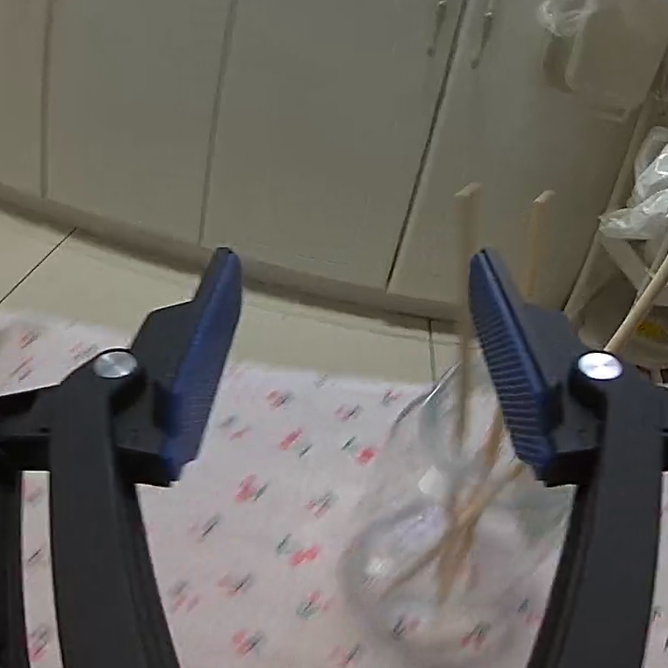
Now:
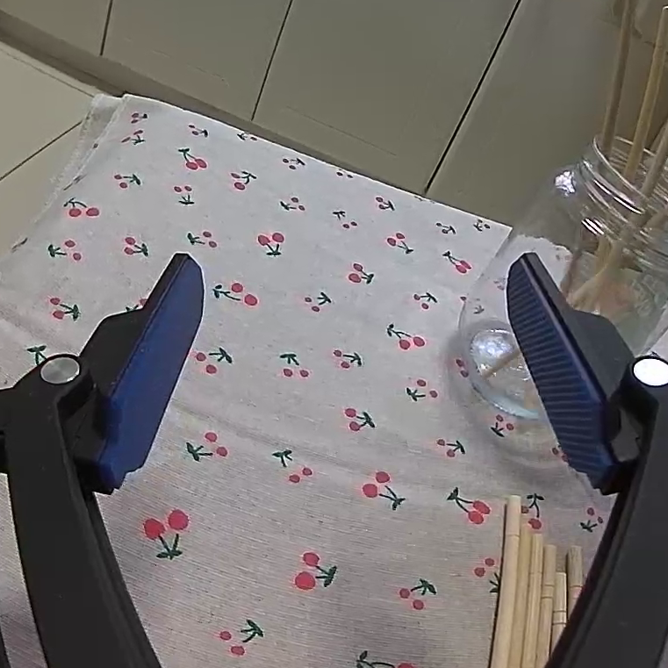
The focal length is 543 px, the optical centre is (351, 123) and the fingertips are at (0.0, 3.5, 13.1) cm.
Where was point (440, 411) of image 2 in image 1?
[336, 622]
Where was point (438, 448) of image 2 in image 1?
[334, 659]
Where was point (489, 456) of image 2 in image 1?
[390, 657]
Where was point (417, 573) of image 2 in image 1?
out of view
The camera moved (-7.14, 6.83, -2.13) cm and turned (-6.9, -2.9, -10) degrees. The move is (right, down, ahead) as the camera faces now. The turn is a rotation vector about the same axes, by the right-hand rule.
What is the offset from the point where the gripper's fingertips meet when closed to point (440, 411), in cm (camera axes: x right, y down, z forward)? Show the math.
Same point in image 1: (336, 622)
Lens distortion: too large to triangulate
Depth by eye ≈ 20.4 cm
Right of the camera ≈ 3.8 cm
Down from the camera ≈ 12.2 cm
Offset = (right, down, depth) - fingertips = (3.8, 12.2, 20.4) - (0.0, 3.5, 13.1) = (3.8, 8.7, 7.3) cm
If I closed now, would that point be between the fingertips? no
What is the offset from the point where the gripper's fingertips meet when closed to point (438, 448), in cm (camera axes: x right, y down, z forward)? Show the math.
Same point in image 1: (334, 659)
Lens distortion: too large to triangulate
Depth by eye ≈ 18.6 cm
Right of the camera ≈ 3.5 cm
Down from the camera ≈ 13.0 cm
Offset = (right, down, depth) - fingertips = (3.5, 13.0, 18.6) - (0.0, 3.5, 13.1) = (3.5, 9.5, 5.5) cm
If I closed now, would that point be between the fingertips? no
